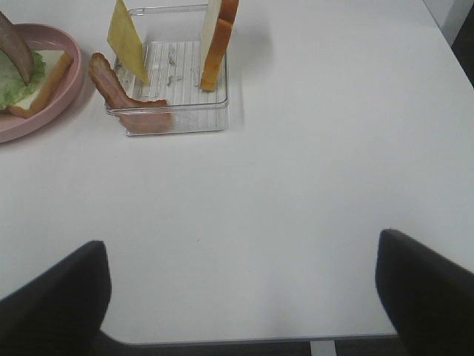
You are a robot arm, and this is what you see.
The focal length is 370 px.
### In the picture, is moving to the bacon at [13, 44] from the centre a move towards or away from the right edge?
Away from.

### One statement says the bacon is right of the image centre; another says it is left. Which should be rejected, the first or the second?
The first.

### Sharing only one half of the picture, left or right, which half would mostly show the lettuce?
Left.

